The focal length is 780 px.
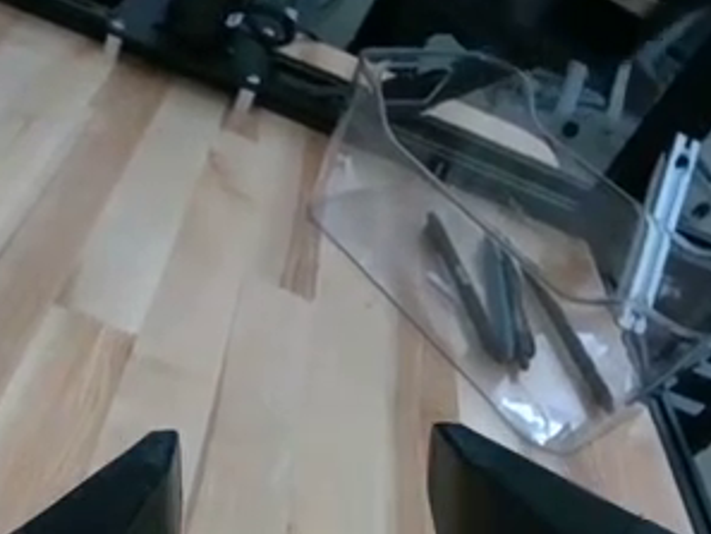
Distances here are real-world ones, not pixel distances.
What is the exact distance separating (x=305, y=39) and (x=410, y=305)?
0.343m

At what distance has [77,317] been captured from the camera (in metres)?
0.352

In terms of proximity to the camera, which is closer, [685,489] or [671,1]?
[671,1]

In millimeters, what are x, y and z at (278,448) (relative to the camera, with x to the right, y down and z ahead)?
(-36, 83, 348)

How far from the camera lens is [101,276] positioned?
1.251 ft

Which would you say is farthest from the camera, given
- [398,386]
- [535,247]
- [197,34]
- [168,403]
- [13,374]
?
[535,247]

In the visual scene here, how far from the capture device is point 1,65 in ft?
1.615

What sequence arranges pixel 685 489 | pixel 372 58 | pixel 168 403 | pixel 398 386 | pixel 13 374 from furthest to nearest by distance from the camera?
pixel 372 58 > pixel 685 489 > pixel 398 386 > pixel 168 403 > pixel 13 374

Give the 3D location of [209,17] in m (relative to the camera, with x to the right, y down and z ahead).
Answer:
(-0.109, -0.183, 0.575)

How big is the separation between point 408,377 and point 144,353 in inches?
5.89

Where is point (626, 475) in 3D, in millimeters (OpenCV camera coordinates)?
(148, 117, 452)

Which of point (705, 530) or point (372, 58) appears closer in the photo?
point (705, 530)

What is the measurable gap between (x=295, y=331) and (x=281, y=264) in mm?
56

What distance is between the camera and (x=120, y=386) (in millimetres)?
333

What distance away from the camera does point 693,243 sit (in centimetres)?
62.9

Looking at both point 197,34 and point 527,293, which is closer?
point 527,293

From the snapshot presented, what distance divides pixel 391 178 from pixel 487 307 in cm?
10.7

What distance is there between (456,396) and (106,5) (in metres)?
0.402

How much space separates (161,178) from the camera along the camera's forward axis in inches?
18.63

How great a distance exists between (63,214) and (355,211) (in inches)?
6.98

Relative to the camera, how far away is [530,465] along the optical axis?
0.091 metres

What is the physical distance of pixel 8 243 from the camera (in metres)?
0.369

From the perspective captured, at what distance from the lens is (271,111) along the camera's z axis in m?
0.609
